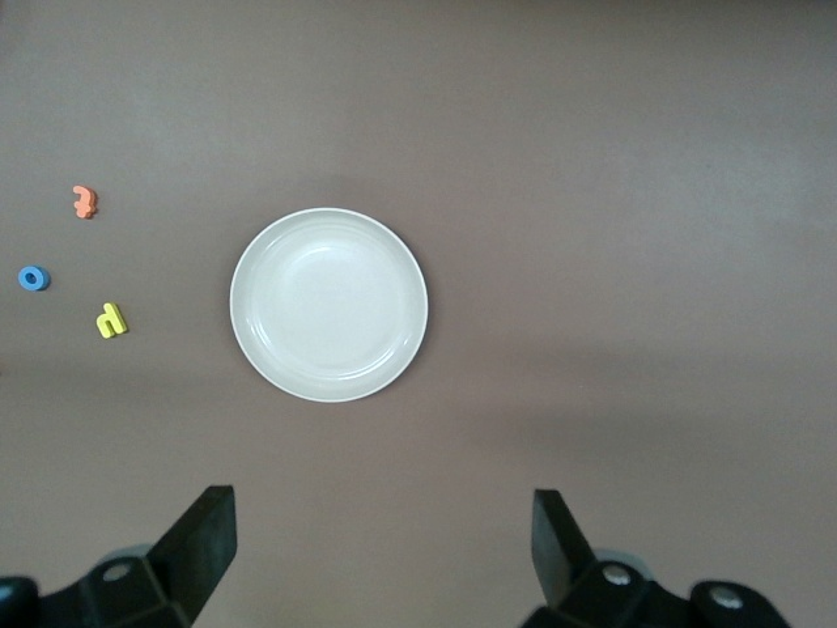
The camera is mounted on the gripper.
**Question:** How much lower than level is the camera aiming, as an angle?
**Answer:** 81°

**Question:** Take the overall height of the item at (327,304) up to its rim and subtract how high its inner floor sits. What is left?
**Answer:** 16 millimeters

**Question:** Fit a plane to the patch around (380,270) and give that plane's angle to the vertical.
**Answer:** 81°

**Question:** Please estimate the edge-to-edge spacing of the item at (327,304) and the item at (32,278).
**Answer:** 192 millimeters

